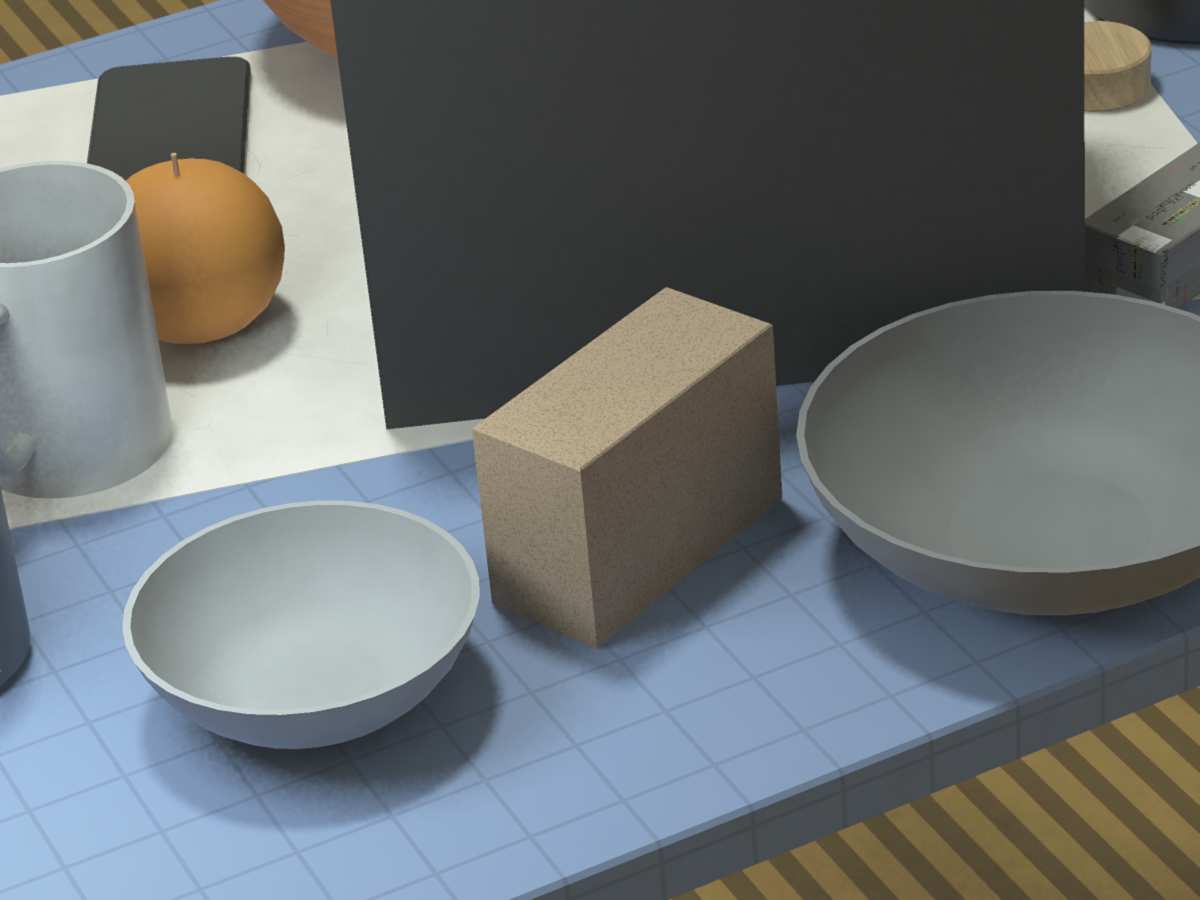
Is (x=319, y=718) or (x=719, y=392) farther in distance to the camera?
(x=719, y=392)

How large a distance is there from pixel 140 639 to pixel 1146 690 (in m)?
0.38

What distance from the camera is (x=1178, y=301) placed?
1.58 metres

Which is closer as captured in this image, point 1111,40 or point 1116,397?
point 1116,397

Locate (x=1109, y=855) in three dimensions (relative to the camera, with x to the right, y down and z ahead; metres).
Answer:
(0.367, 0.292, 2.631)

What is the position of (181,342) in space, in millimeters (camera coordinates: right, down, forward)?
(-184, -47, 1602)

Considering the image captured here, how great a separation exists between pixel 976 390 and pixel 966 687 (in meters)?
0.17

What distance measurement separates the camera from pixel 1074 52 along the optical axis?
1478 millimetres

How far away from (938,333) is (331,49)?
1.373 ft

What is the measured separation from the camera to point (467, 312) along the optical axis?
1.52 meters

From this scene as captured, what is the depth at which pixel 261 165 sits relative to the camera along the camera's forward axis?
1748mm

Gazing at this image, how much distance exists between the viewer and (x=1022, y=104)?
148.9 centimetres

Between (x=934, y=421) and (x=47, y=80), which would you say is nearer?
(x=934, y=421)

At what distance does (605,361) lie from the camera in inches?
56.08

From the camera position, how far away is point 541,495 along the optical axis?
1386mm

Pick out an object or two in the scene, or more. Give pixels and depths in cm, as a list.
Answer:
- bowl (303, 621): 143.0 cm

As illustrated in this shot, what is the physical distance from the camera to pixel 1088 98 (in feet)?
5.66

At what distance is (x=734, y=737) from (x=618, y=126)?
0.27 meters
